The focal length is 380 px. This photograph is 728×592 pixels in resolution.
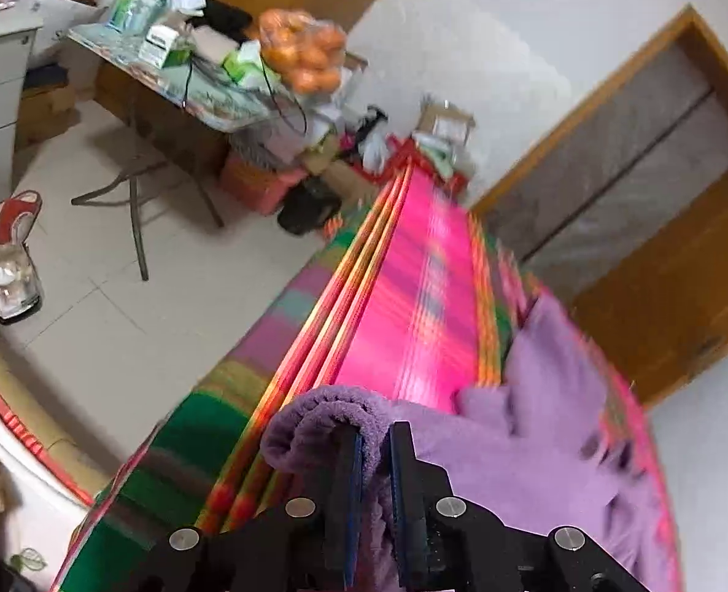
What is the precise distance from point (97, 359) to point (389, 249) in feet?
2.616

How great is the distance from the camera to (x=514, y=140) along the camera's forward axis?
4.763 feet

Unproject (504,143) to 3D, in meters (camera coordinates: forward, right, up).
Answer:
(1.472, 0.598, 0.675)

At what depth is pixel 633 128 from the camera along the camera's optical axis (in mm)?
1418

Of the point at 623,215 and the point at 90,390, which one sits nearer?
the point at 90,390

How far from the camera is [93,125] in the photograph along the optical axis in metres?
1.168

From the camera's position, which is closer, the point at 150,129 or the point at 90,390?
the point at 90,390

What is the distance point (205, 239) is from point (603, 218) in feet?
6.175

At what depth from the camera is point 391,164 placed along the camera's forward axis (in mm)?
1458

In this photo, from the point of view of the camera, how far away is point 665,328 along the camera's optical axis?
3.683 feet

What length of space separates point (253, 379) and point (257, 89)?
2.595 feet

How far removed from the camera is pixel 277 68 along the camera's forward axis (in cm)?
83.1

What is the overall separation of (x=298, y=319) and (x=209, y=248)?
108.3cm

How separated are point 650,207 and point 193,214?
2162 millimetres

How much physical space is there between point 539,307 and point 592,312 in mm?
1588

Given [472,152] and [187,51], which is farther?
[472,152]

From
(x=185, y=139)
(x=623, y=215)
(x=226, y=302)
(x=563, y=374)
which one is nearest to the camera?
(x=563, y=374)

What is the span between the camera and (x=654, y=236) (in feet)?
5.268

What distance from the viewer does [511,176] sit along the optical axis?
153.2cm

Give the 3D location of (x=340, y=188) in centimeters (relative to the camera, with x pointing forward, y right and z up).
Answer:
(149.0, -9.7, 43.4)

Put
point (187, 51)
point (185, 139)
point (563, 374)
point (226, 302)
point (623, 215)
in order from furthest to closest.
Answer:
point (623, 215), point (185, 139), point (226, 302), point (187, 51), point (563, 374)

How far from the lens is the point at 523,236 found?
1.907 m

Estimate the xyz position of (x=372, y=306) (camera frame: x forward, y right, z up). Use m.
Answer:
(0.279, 0.007, -0.008)
